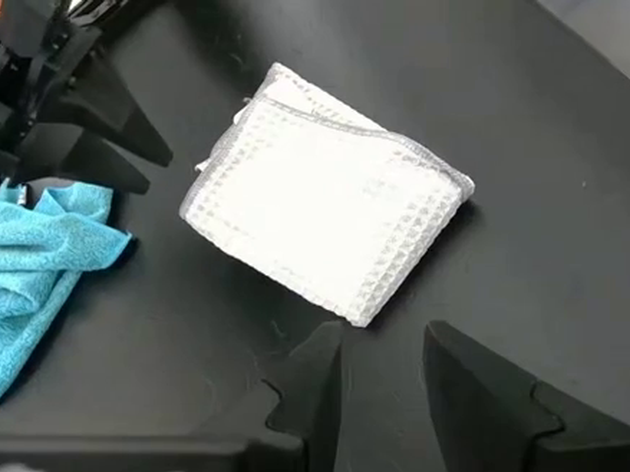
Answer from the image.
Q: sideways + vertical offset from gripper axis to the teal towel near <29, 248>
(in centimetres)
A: 26.3 left, 6.7 down
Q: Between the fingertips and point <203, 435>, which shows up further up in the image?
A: the fingertips
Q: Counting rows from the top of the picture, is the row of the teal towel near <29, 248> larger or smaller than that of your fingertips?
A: smaller
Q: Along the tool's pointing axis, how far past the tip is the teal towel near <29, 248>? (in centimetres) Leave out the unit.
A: 25.8
